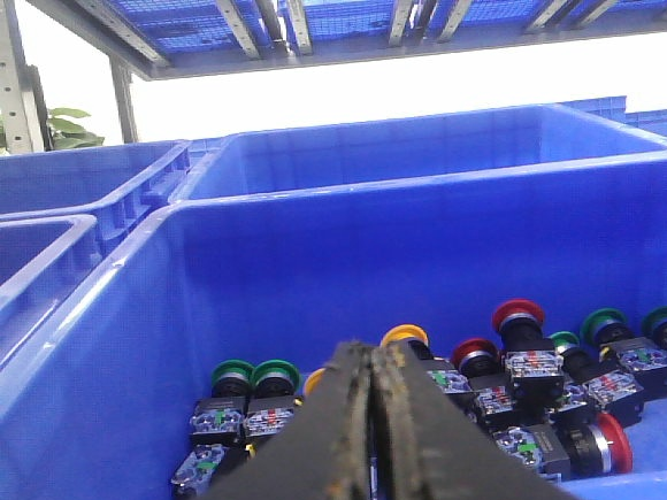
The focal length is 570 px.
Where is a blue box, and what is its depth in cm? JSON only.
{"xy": [512, 137], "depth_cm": 71.8}
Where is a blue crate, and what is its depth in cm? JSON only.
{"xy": [257, 278], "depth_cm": 43.6}
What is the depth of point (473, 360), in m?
0.432
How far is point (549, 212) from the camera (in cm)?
43.8
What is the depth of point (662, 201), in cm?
44.4
